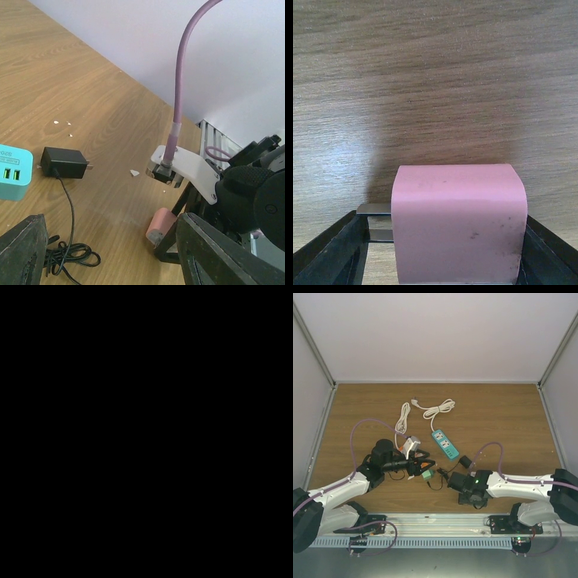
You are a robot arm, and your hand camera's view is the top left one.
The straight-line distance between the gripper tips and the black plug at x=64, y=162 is 19.0 cm.
